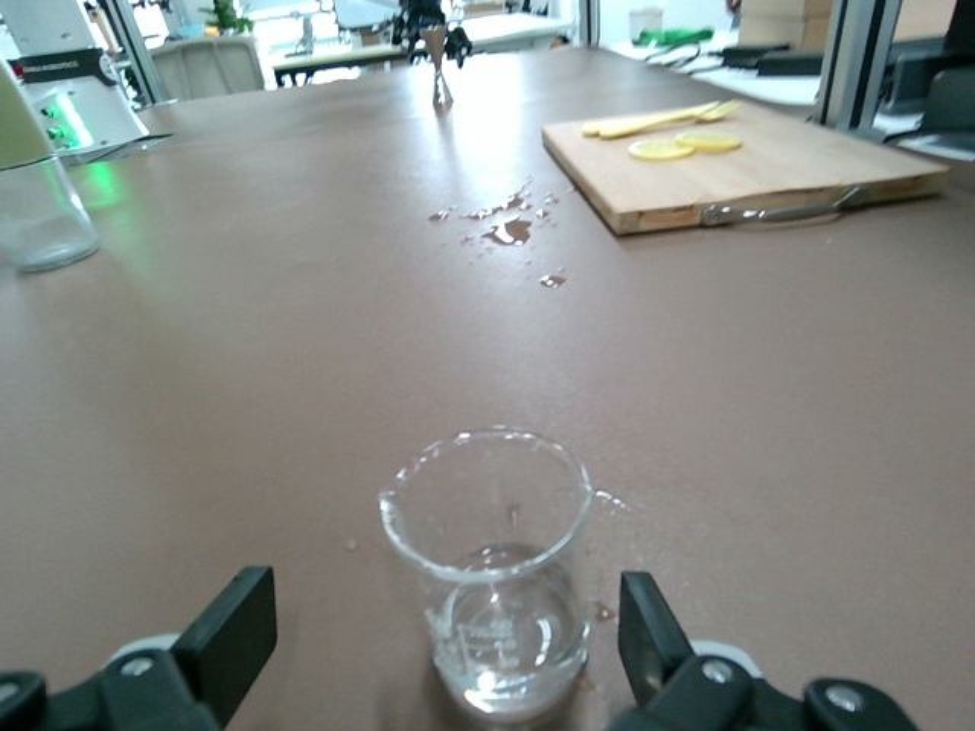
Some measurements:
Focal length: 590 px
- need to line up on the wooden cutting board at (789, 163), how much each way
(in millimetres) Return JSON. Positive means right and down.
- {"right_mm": 248, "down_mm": -185}
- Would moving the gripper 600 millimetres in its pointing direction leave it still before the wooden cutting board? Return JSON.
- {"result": false}
